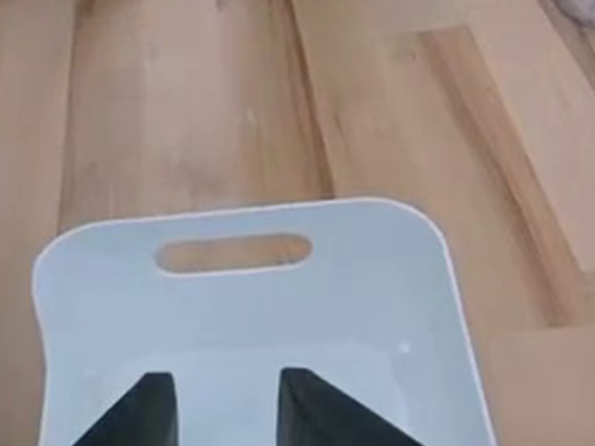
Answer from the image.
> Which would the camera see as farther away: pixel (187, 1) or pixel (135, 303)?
pixel (187, 1)
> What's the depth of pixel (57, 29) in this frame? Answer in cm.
47.8
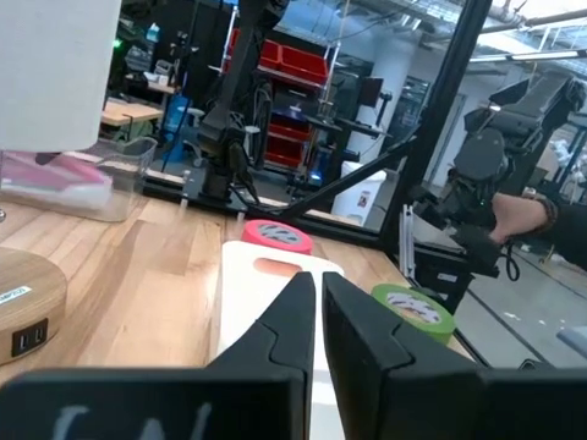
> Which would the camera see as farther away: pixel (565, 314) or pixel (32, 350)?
pixel (565, 314)
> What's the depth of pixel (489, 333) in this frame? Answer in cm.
273.8
